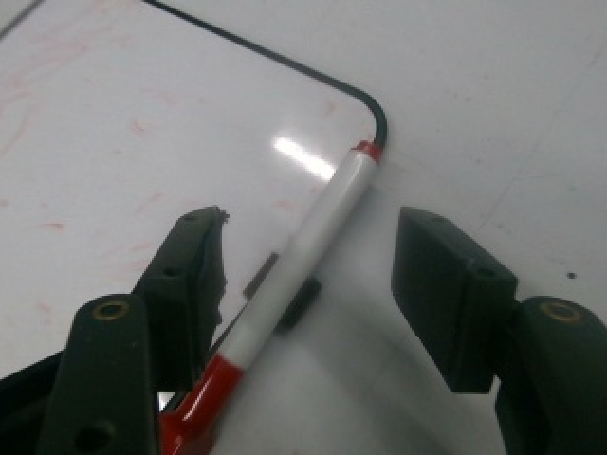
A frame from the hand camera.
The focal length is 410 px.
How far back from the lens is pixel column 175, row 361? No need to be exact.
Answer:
8 centimeters
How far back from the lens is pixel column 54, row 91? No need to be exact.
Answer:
18 centimeters
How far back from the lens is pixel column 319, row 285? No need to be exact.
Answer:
12 centimeters
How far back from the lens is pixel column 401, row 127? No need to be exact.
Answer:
15 centimeters
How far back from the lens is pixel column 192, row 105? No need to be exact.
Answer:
16 centimeters
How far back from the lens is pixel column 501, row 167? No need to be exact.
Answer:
13 centimeters
